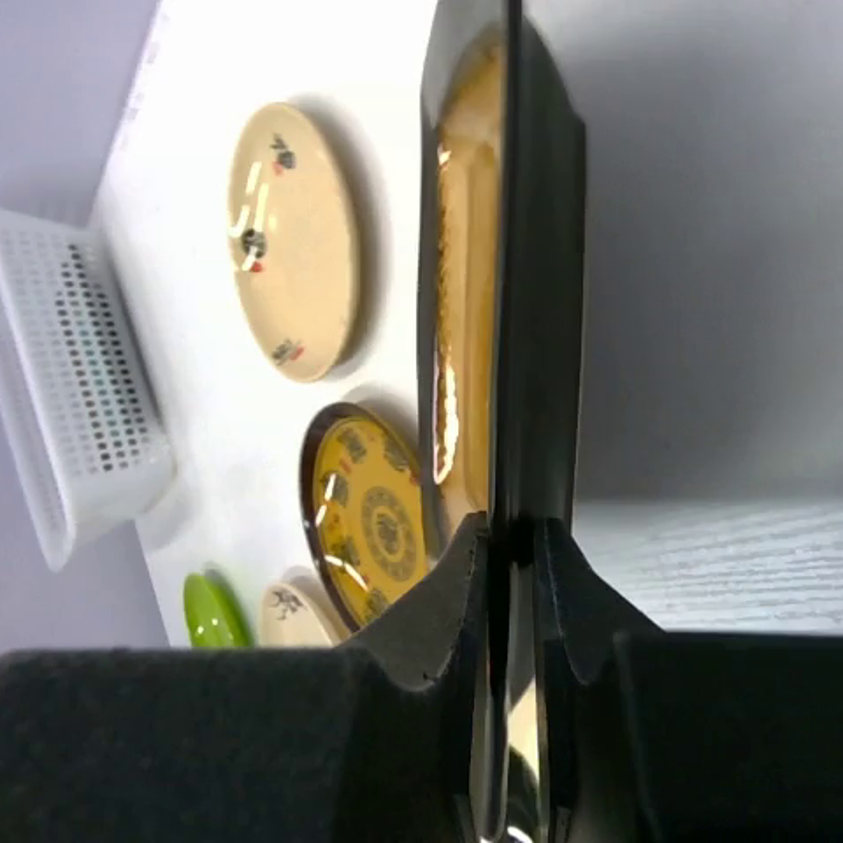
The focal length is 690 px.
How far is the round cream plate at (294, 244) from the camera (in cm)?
38.8
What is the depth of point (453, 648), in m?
0.08
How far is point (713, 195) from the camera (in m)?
0.21
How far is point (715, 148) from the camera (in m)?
0.21
